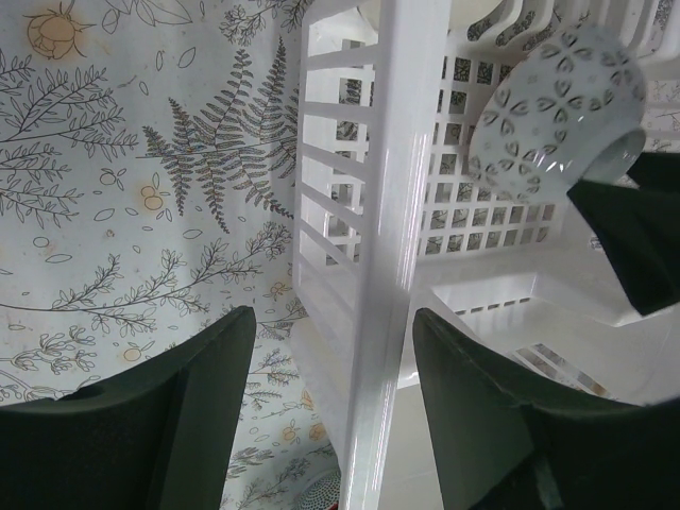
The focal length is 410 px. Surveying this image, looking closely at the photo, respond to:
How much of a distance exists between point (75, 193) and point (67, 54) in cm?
6.3

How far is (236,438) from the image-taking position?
0.990 ft

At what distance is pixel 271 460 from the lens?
32.5cm

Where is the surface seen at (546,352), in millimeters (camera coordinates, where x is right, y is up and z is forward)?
(185, -82, 371)

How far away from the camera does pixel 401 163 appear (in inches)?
4.45

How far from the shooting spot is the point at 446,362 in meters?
0.105

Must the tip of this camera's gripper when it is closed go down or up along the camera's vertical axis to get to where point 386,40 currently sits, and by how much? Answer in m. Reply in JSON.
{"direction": "up", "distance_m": 0.074}

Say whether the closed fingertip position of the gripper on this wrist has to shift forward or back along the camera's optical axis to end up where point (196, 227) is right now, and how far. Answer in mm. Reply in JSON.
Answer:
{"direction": "forward", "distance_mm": 87}

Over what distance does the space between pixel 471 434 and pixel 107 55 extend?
0.711 ft

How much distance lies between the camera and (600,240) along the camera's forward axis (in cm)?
22.7

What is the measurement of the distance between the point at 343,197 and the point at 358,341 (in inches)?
5.68

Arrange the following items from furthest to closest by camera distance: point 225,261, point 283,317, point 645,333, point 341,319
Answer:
1. point 645,333
2. point 283,317
3. point 225,261
4. point 341,319

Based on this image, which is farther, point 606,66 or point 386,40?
point 606,66

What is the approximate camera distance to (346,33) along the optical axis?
0.209 m

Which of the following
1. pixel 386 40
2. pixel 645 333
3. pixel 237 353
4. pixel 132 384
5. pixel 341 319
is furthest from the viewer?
pixel 645 333

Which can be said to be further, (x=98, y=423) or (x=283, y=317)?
(x=283, y=317)

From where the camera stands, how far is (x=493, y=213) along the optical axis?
32.4cm

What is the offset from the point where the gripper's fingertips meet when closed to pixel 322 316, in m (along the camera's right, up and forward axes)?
(-0.006, -0.009, 0.063)

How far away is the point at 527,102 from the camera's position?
22.5cm

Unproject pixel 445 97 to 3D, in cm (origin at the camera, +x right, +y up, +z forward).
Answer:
(6.7, 10.6, 26.4)

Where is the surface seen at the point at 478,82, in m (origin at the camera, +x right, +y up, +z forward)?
(0.091, 0.120, 0.274)

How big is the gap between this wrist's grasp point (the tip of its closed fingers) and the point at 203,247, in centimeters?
12.4

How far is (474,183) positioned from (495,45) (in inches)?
3.44

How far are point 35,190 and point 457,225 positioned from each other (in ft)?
0.855

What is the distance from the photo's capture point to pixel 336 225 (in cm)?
26.5

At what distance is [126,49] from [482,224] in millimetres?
258
